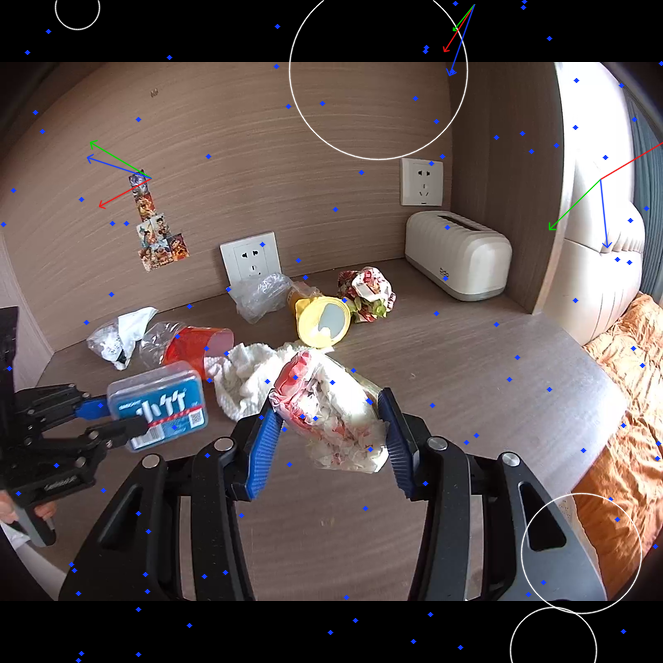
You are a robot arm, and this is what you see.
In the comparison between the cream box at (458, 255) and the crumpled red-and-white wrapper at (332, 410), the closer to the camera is the crumpled red-and-white wrapper.
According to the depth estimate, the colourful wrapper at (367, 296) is 25.5 cm from the camera.
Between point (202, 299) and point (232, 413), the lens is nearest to point (232, 413).
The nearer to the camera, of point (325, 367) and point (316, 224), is point (325, 367).
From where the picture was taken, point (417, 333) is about 27.8 cm away.
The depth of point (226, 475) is 6.5 cm.
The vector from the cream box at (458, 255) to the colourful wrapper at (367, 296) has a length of 14.6 cm.
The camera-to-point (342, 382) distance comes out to 10.7 cm.
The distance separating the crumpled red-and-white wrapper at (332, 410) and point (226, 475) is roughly 5.2 cm.
